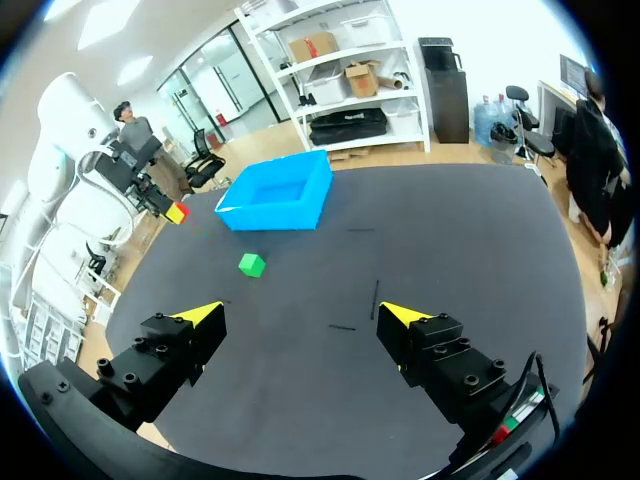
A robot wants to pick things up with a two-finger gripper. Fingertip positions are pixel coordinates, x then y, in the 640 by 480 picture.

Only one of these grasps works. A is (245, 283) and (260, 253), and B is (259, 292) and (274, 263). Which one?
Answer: A

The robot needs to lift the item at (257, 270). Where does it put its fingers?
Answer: [[238, 274], [271, 259]]

